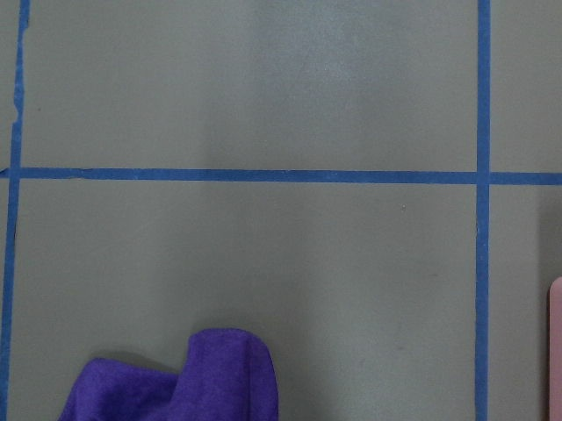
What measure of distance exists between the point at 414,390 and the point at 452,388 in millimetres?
30

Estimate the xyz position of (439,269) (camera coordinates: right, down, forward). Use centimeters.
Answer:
(12.5, 4.8, 32.4)

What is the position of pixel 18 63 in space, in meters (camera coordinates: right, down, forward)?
(-0.235, -0.130, 0.361)

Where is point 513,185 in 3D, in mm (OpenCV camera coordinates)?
(183, -19, 321)

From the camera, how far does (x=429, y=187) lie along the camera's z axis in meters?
0.33

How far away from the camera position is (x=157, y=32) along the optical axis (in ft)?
1.15

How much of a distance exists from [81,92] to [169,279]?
0.18 m

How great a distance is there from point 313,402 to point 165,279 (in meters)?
0.16

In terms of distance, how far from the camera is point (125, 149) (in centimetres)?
34.9

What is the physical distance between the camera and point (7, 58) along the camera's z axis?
0.36m

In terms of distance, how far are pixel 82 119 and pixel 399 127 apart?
271 millimetres

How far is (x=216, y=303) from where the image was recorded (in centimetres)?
33.9

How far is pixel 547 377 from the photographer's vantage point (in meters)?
0.31

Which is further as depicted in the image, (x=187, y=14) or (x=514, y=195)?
(x=187, y=14)

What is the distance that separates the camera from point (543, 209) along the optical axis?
0.32 meters

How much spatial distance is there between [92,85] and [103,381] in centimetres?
24.9

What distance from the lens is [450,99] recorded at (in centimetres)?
32.8

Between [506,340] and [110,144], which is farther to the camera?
[110,144]

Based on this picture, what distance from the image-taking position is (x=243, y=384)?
296 mm

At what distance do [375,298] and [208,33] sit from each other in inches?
10.33
